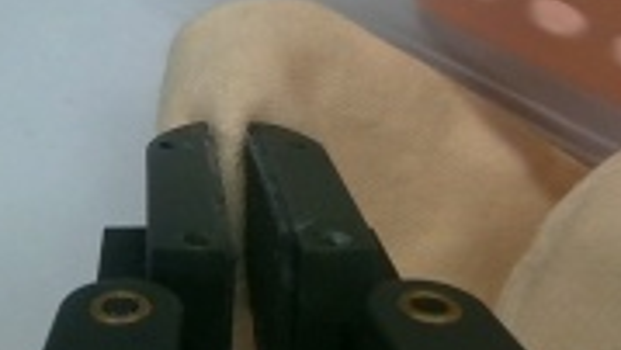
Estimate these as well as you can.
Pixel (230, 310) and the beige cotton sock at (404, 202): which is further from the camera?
The beige cotton sock at (404, 202).

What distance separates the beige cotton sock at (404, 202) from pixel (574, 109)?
About 43 mm.

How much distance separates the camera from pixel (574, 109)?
About 157 mm.

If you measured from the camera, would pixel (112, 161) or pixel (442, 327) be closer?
Pixel (442, 327).

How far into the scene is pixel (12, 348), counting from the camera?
About 145 mm.

